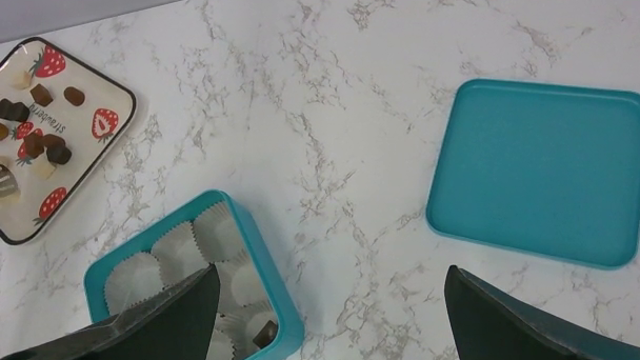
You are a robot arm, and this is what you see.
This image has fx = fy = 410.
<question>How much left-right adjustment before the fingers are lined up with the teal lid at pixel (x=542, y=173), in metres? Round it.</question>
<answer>Right by 0.21 m</answer>
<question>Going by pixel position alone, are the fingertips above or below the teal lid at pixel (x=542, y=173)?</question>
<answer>Below</answer>
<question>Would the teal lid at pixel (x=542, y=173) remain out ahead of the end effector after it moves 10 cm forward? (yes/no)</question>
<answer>Yes</answer>
